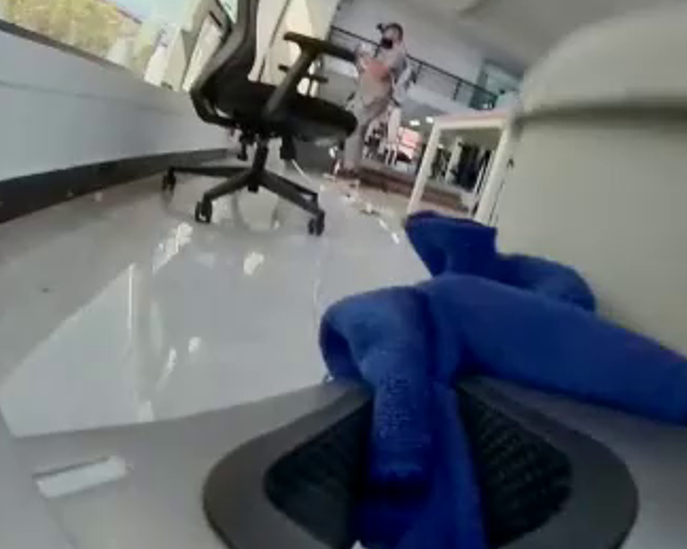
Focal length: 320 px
true distance point [234, 58] to point [194, 384]:
0.91 m
depth separation point [501, 166] to point [380, 210]:
0.87 m
point [194, 384] observed depth:
0.41 m
